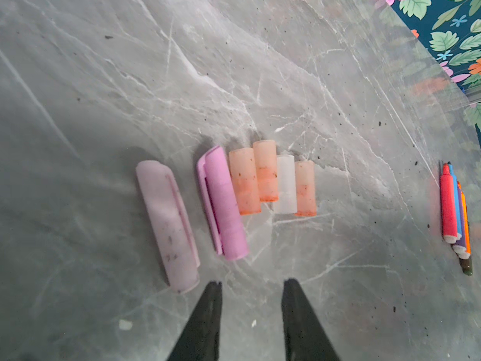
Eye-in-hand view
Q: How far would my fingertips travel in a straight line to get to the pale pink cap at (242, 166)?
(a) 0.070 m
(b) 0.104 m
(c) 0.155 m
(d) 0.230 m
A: (a) 0.070 m
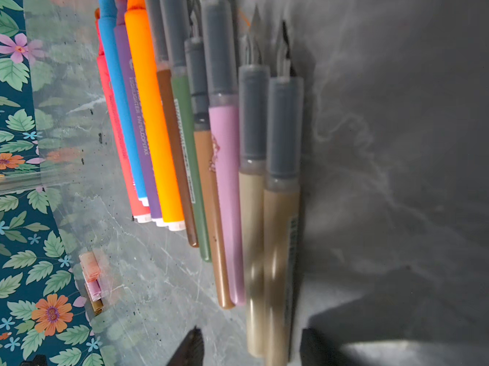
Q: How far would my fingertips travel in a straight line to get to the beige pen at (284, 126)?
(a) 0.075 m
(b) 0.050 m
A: (a) 0.075 m
